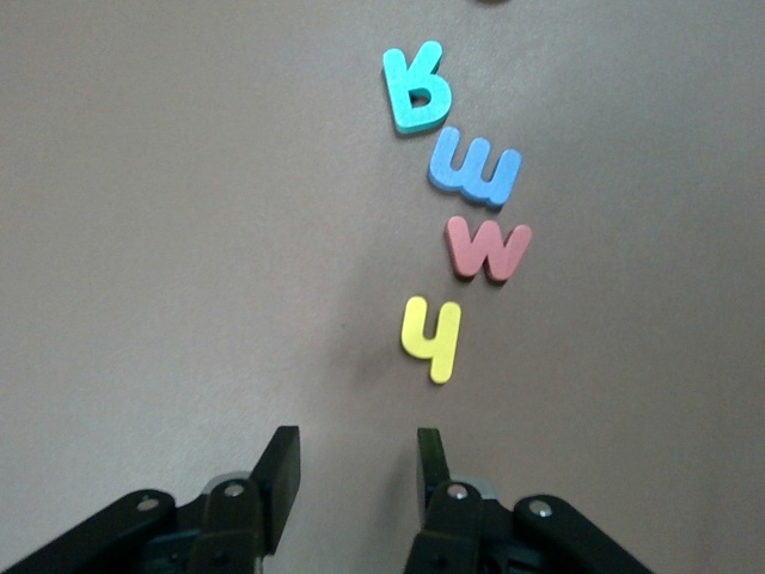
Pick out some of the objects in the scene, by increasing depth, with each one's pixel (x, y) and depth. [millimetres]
yellow number four: [440, 349], 194 mm
pink letter W: [502, 257], 194 mm
blue letter E: [404, 84], 195 mm

